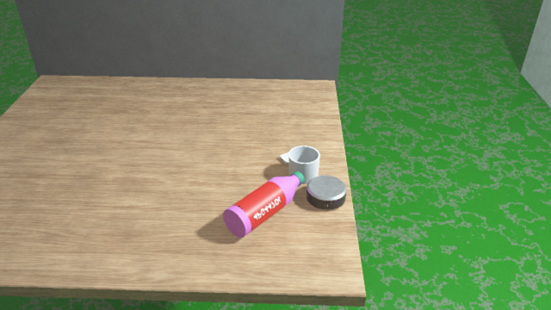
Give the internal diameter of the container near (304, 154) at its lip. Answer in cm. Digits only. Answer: 6.5
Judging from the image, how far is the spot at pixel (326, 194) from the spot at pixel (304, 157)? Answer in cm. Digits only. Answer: 14.9
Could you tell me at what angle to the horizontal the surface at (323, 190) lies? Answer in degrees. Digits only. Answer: 0
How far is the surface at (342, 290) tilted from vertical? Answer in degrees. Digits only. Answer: 88
